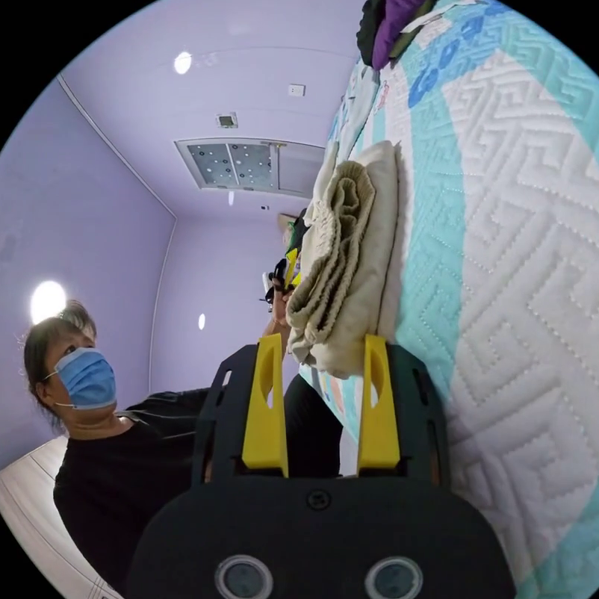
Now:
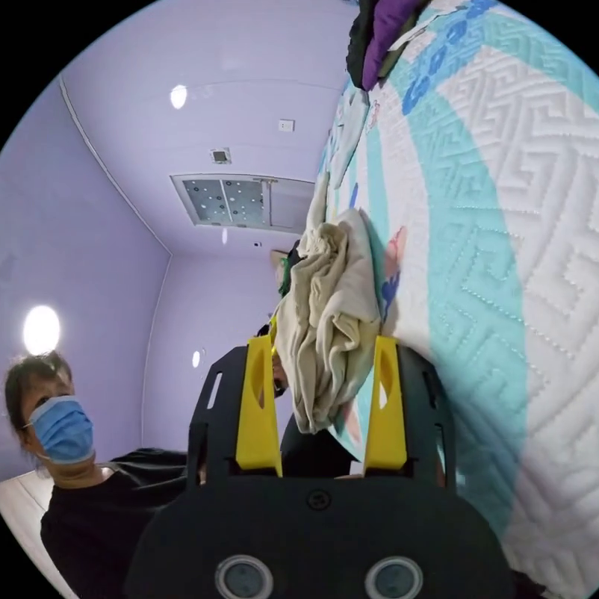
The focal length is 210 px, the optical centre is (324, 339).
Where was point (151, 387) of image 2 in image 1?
[157, 350]
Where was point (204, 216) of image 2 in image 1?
[210, 179]
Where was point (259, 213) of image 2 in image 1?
[267, 176]
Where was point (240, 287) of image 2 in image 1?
[247, 250]
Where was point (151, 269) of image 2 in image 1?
[156, 233]
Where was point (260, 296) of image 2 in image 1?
[266, 259]
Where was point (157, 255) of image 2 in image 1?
[163, 219]
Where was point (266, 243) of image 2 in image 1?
[273, 206]
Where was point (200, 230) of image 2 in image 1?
[206, 193]
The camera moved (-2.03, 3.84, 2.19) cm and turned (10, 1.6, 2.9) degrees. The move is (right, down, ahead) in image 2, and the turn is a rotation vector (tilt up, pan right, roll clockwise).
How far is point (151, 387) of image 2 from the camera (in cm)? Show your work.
Match in image 1: (157, 350)
Lens distortion: too large to triangulate
Depth ≈ 258.8 cm
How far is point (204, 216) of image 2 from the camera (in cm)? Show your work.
Match in image 1: (210, 179)
Lens distortion: too large to triangulate
Depth ≈ 206.6 cm
